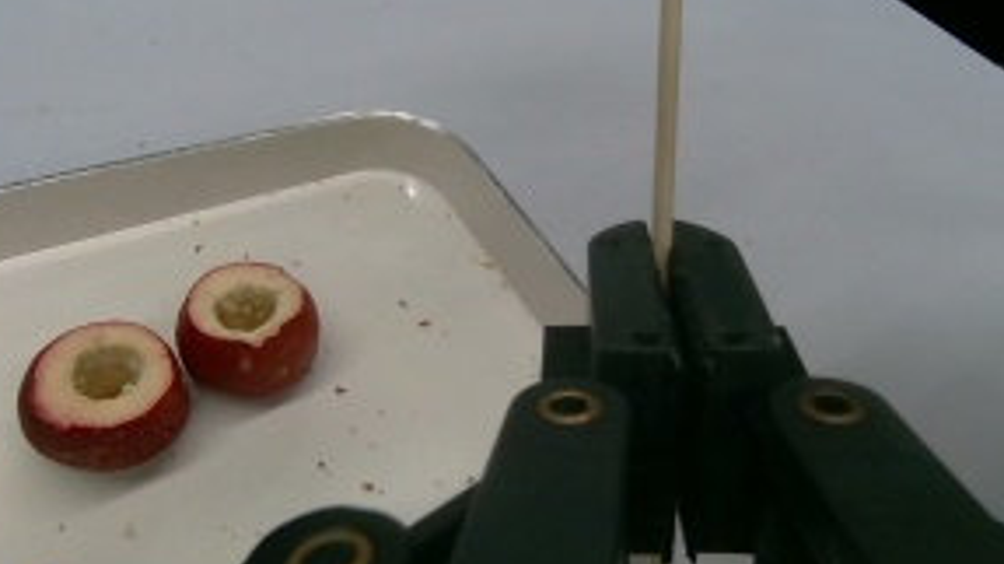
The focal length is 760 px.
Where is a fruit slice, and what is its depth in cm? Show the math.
Location: (106, 397)
Endpoints: (103, 324), (103, 467)
Size in pixels = 467 − 324 = 143 px
Physical size ≈ 3.0 cm
Depth = focal length × physical size / size in pixels = 760 × 3.0 / 143 = 15.9 cm
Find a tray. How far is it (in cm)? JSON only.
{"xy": [40, 562], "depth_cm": 14.6}
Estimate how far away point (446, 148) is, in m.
0.237
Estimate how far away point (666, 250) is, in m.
0.092
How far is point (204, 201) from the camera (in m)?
0.214
